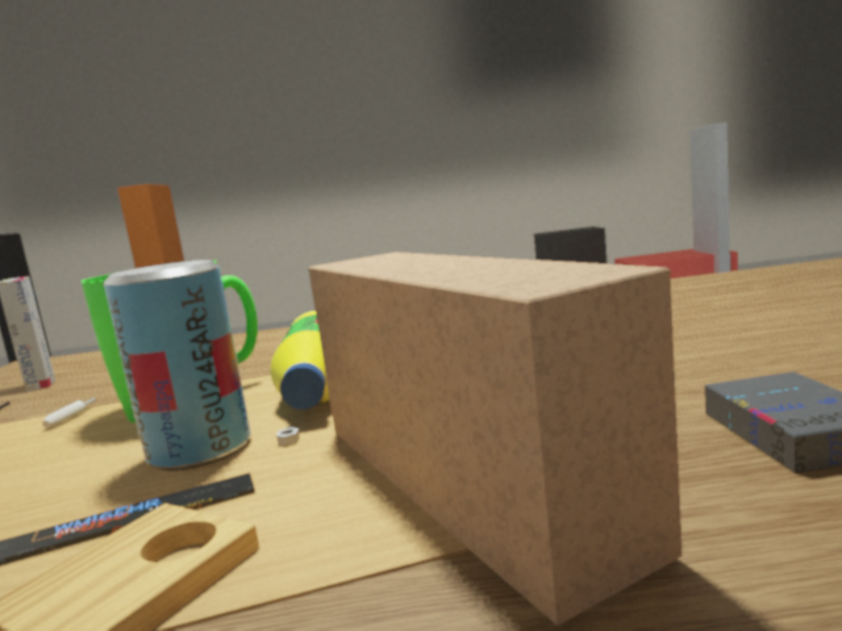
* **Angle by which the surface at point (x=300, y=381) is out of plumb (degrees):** 0
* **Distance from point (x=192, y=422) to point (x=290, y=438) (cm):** 6
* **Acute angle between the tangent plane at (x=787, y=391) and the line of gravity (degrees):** 90
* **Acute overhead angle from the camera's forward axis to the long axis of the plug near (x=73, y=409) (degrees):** 11
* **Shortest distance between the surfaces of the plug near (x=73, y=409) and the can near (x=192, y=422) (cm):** 14
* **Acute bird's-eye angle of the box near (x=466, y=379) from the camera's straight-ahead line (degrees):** 26
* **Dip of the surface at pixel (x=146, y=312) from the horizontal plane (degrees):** 90
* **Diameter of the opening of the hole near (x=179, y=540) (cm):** 3
